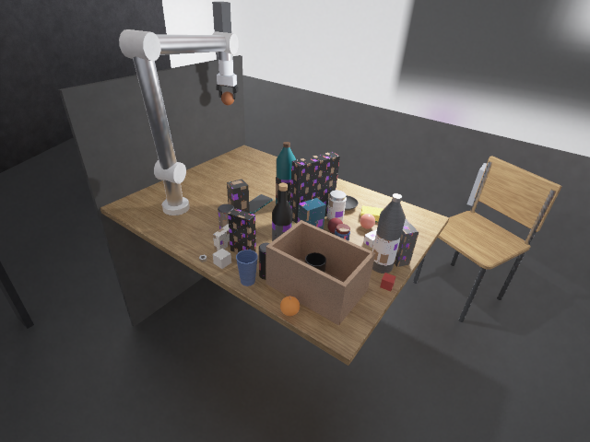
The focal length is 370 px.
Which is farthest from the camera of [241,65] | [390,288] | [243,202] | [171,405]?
[241,65]

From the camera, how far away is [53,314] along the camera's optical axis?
2.164 meters

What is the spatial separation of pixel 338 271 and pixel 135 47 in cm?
102.7

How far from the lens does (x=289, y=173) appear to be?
1621mm

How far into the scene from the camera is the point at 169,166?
1.528 meters

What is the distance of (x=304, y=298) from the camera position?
1.219 meters

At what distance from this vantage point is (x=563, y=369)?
2.003 m

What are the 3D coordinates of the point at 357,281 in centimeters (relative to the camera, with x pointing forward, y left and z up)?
(115.9, -19.5, -18.9)

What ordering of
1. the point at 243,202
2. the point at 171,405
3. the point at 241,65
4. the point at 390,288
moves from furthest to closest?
the point at 241,65 → the point at 171,405 → the point at 243,202 → the point at 390,288

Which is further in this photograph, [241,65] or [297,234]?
[241,65]

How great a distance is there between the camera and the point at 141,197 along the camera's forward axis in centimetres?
175.7

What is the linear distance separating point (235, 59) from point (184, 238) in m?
1.076

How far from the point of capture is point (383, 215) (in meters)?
1.277

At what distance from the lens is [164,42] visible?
132.3 cm

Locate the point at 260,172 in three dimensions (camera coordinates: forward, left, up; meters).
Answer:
(2.021, 0.189, 0.264)

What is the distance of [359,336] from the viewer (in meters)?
1.142

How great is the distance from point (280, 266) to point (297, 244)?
0.174m

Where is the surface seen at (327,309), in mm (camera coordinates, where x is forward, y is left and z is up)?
(1173, -104, -282)

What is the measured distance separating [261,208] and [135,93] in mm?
742

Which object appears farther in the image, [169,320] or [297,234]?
[169,320]

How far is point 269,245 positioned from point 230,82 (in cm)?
99.9

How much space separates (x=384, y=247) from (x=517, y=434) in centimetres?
120.4

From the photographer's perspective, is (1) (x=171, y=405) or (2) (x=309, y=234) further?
(1) (x=171, y=405)
